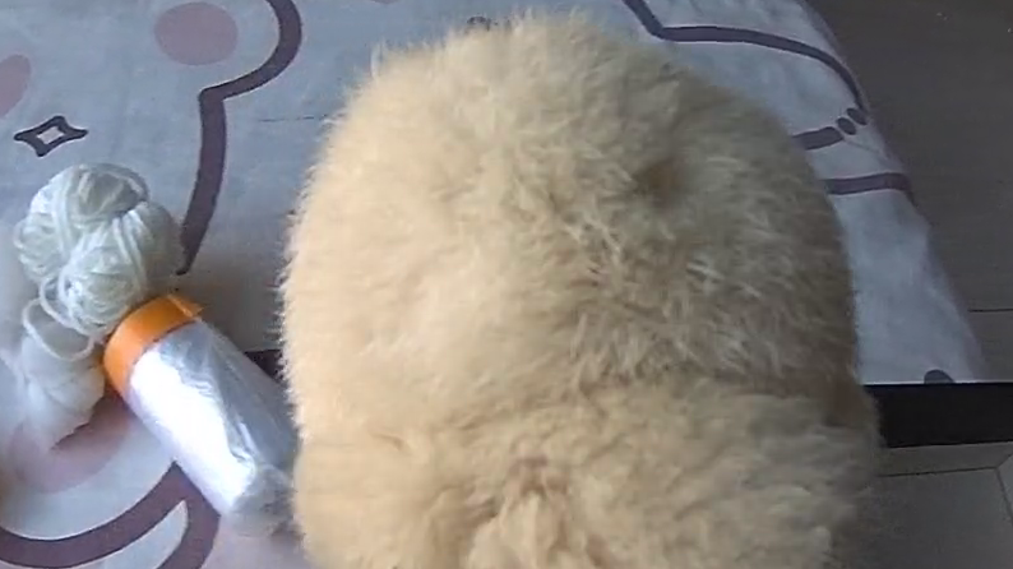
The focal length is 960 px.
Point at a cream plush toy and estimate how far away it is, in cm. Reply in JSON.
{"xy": [586, 424], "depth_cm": 9.4}
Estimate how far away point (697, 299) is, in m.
0.099
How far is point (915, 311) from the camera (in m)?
0.427
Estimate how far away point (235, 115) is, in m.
0.420
